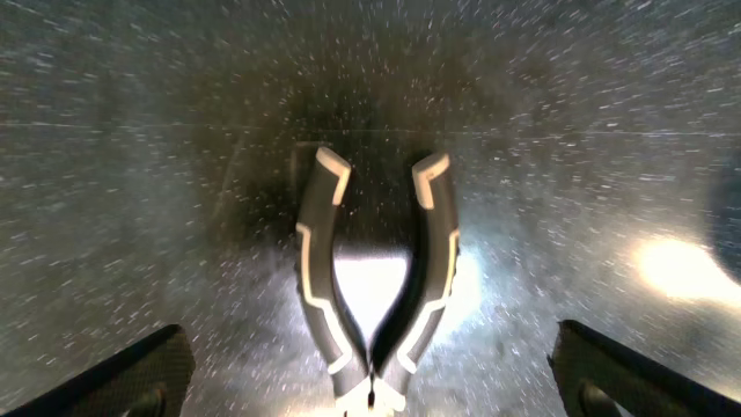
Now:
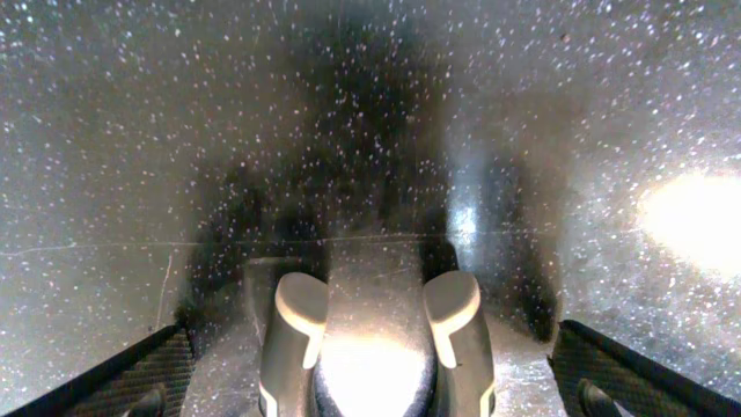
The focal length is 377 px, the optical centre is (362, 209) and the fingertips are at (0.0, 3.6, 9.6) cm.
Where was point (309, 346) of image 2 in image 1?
[338, 186]
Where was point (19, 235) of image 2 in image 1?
[142, 114]
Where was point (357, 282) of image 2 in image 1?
[367, 164]
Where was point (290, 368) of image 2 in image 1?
[323, 204]
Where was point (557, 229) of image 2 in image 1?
[499, 134]
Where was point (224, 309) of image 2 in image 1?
[273, 181]
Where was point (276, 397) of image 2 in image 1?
[310, 231]
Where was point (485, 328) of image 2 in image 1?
[452, 186]
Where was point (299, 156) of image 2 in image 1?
[336, 71]
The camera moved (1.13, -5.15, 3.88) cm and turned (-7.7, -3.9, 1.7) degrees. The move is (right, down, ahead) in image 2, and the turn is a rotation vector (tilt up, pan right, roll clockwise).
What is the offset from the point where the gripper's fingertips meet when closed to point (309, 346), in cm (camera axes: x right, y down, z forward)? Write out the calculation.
Match in image 1: (338, 186)
Lens distortion: small
With the camera's turn undone = (338, 186) rotated by (7.7, 3.9, -1.7) degrees = (362, 135)
Parallax in y = 135 − 346 = -211 px
Pixels from centre = 135 − 209 = -74 px
Depth = (focal length × move down − pixels from centre × move ahead) / parallax = (377 × (-5.15) − (-74) × 3.88) / (-211) = (-1941.55 − (-287.12)) / (-211) = -1654.43 / (-211) = 7.8 cm
Right of the camera = (x − centre x) × depth / focal length = (309 − 362) × 7.8 / 377 = -1.1 cm
Down from the camera = (y − centre y) × depth / focal length = (346 − 209) × 7.8 / 377 = 2.8 cm
Offset = (right, down, depth) − fingertips = (-1.1, 2.8, 7.8) − (0.0, 3.6, 9.6) = (-1.1, -0.8, -1.8) cm
Is that point where the fingertips would close? maybe
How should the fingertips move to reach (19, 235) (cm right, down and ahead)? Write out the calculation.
Match in image 1: (142, 114)
Lens distortion: small
With the camera's turn undone = (142, 114) rotated by (7.7, 3.9, -1.7) degrees = (163, 69)
Parallax in y = 69 − 235 = -166 px
Pixels from centre = 69 − 209 = -140 px
Depth = (focal length × move down − pixels from centre × move ahead) / parallax = (377 × (-5.15) − (-140) × 3.88) / (-166) = (-1941.55 − (-543.2)) / (-166) = -1398.35 / (-166) = 8.4 cm
Right of the camera = (x − centre x) × depth / focal length = (19 − 362) × 8.4 / 377 = -7.6 cm
Down from the camera = (y − centre y) × depth / focal length = (235 − 209) × 8.4 / 377 = 0.6 cm
Offset = (right, down, depth) − fingertips = (-7.6, 0.6, 8.4) − (0.0, 3.6, 9.6) = (-7.6, -3.0, -1.2) cm
Is that point where the fingertips would close? no
